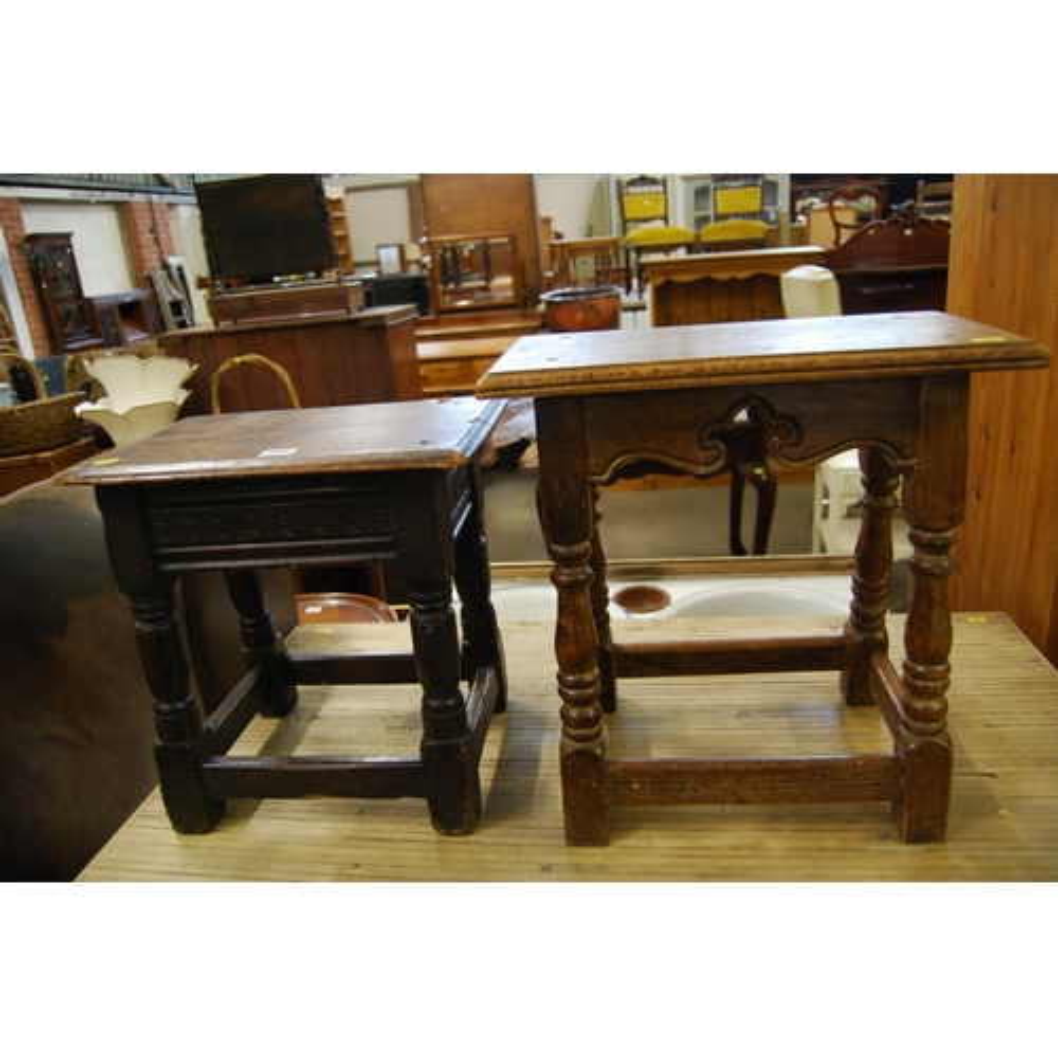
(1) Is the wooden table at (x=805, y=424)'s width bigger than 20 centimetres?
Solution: yes
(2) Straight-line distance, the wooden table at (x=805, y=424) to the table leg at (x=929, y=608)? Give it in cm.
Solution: about 19.7 centimetres
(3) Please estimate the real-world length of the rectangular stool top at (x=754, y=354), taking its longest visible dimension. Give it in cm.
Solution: about 45.7 centimetres
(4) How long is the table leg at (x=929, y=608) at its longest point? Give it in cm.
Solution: about 40.1 centimetres
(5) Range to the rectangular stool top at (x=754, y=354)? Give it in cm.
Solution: about 107.6 centimetres
